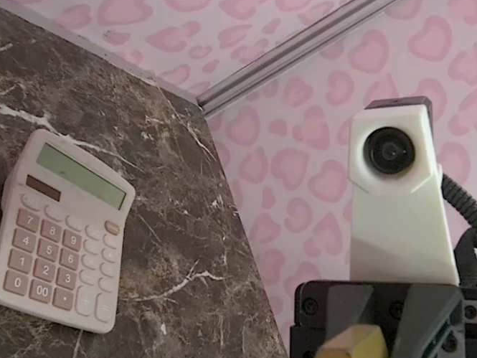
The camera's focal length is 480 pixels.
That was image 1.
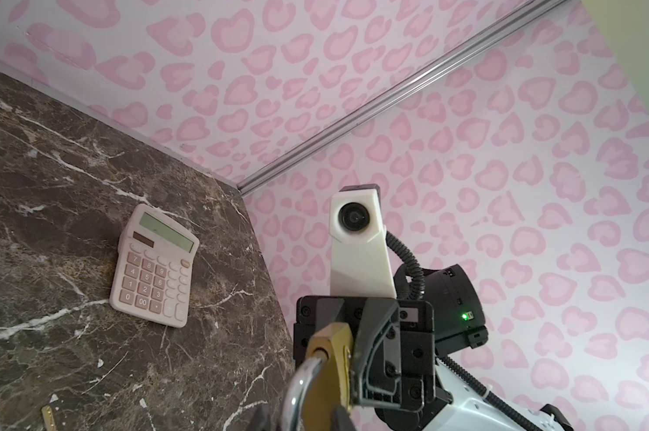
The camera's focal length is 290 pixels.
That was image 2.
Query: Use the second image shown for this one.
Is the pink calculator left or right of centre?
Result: left
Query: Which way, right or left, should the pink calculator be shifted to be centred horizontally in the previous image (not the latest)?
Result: right
